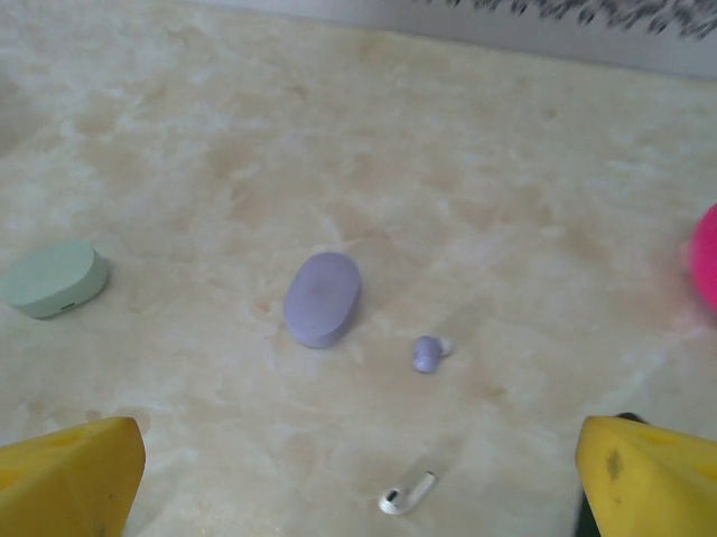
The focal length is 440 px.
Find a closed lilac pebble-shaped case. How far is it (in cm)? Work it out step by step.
Location: (324, 297)
Opposite edges: (307, 345), (336, 251)
Size in pixels = sqrt((336 - 307)**2 + (345 - 251)**2) = 98 px
Real size ~ 6.2 cm
Depth = focal length * real size / size in pixels = 440 * 6.2 / 98 = 27.8 cm
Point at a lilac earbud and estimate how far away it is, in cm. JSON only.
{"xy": [427, 354], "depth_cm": 25.6}
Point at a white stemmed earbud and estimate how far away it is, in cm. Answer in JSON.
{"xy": [406, 493], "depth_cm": 22.8}
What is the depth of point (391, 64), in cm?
42.2
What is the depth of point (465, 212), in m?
0.327
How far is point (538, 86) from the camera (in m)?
0.401
